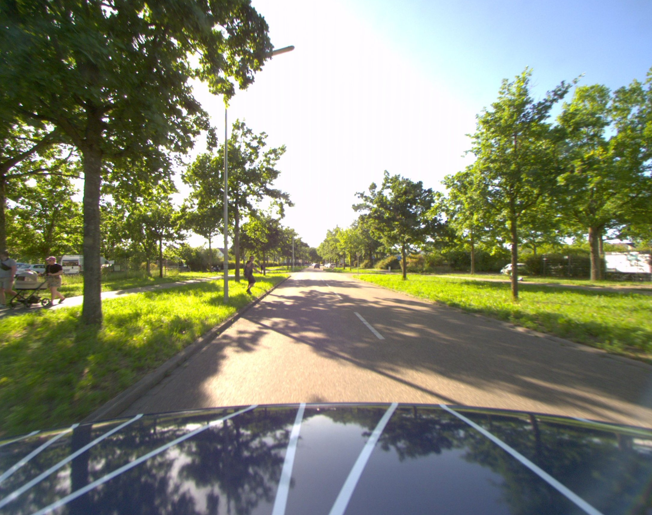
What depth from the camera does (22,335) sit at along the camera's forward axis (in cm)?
530

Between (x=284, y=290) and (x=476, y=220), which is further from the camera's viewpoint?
(x=284, y=290)

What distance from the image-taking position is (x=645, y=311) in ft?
29.7

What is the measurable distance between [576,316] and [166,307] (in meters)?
12.5

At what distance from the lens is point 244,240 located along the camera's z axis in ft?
96.2

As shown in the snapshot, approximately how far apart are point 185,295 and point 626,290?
2385 centimetres

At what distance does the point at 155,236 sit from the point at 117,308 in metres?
15.6

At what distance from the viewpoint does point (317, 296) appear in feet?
47.5

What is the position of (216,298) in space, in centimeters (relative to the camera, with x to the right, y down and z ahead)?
(-471, 175, 1122)

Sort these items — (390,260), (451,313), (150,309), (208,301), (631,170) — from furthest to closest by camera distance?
(390,260) → (631,170) → (208,301) → (451,313) → (150,309)

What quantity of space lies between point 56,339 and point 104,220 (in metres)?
33.3

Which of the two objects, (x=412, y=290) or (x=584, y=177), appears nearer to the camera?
(x=584, y=177)

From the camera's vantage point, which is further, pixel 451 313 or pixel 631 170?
pixel 631 170

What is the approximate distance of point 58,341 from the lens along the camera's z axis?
4685 mm

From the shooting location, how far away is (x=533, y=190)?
8875mm

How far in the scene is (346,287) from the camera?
66.2 ft

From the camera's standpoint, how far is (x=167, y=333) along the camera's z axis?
5.56m

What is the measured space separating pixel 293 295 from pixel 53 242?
16.7m

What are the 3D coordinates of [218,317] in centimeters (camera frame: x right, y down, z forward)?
(-303, 168, 735)

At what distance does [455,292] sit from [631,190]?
1105 cm

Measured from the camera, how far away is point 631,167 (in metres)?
16.1

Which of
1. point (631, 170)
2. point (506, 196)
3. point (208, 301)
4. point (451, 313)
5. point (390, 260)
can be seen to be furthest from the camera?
point (390, 260)

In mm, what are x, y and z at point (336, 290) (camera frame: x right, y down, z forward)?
(590, 2133, 17790)
